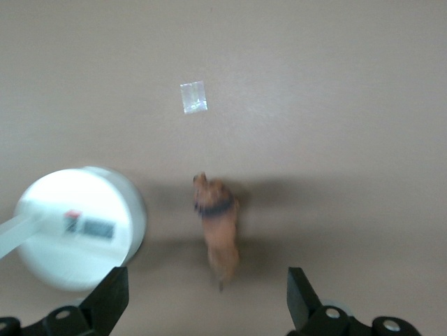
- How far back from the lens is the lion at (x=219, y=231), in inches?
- 9.3 inches or so.
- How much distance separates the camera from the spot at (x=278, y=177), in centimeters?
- Around 27.6 centimeters.
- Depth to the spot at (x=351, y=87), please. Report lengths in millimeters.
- About 261 millimeters.
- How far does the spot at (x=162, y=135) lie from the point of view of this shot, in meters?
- I'd estimate 0.281 meters.
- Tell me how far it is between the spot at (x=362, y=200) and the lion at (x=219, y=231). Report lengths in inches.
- 5.9 inches
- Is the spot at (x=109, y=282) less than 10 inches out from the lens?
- Yes
